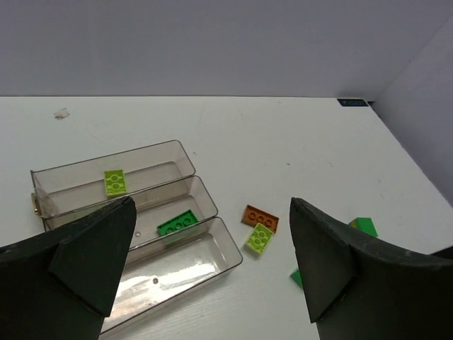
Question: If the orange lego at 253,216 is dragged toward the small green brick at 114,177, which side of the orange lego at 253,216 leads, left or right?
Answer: left

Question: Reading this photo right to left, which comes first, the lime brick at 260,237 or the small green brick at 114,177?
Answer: the lime brick

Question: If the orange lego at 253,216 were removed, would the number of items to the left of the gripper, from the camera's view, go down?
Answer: no

